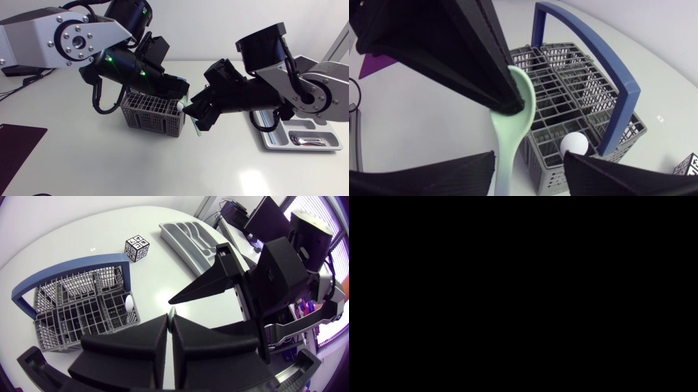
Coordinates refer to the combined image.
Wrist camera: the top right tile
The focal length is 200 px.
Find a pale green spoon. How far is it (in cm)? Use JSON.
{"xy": [507, 146], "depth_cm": 10.1}
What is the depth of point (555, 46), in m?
0.352
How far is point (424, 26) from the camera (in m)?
0.077
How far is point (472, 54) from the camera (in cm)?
8.5
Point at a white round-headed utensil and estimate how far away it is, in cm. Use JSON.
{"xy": [572, 142], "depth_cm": 18.3}
